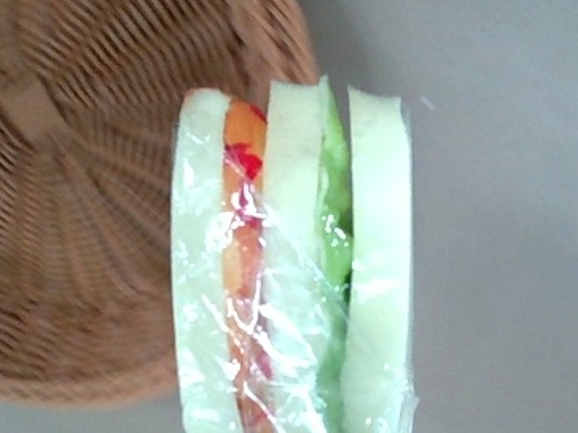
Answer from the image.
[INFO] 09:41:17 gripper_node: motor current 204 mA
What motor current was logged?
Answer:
The logged motor current was 204 mA.
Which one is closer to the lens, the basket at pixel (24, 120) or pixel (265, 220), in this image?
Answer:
Pixel (265, 220)
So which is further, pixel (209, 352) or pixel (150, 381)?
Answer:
Pixel (150, 381)
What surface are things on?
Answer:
A plain grey surface.
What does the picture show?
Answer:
A layered sandwich in clear plastic wrap is in front of a brown woven basket on a plain grey surface.
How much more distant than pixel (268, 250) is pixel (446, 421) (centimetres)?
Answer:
24.2 cm
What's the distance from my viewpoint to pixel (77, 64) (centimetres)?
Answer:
31.5 cm
